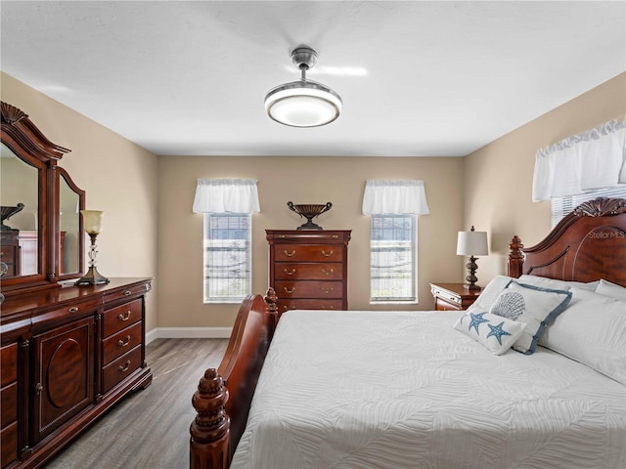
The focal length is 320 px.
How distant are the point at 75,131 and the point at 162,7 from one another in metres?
1.92

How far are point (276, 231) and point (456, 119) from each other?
218 cm

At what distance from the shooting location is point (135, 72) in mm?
2152

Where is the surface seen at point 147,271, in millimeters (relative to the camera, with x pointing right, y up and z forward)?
(-2108, -466, 4105)

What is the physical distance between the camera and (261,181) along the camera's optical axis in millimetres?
4375

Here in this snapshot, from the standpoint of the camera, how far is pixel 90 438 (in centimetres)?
217

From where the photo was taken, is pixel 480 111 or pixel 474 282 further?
pixel 474 282

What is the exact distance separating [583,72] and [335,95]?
168cm

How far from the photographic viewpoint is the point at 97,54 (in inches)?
76.4

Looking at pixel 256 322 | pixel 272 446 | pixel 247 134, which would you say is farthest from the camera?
pixel 247 134

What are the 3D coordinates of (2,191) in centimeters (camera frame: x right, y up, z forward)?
(-198, 28, 206)

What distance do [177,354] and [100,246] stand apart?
1482 millimetres

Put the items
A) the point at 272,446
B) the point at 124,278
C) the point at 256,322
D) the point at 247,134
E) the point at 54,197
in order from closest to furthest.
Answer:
the point at 272,446, the point at 256,322, the point at 54,197, the point at 124,278, the point at 247,134

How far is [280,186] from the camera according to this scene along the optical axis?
4.38 meters

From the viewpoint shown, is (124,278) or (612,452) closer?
(612,452)

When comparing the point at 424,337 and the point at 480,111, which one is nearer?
the point at 424,337

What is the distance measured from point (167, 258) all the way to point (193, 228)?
535mm

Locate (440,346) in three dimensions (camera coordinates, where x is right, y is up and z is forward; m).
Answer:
(0.74, -0.65, 1.87)

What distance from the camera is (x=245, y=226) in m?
4.43

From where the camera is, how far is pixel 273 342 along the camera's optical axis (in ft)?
6.43

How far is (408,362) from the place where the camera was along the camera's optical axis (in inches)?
63.3

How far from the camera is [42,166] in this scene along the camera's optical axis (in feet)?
7.63

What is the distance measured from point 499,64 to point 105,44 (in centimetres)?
238
